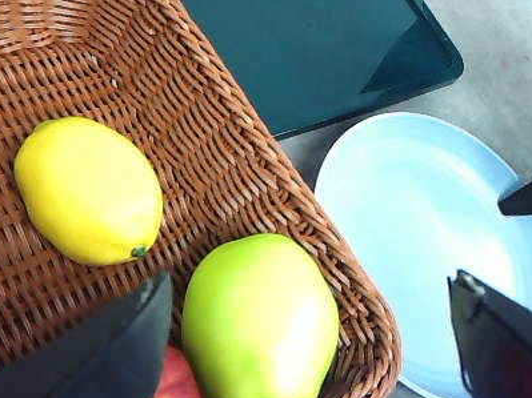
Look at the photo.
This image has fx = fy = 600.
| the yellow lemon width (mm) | 76 |
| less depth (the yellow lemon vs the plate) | yellow lemon |
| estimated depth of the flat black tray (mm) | 471 |
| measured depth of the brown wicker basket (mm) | 330 |
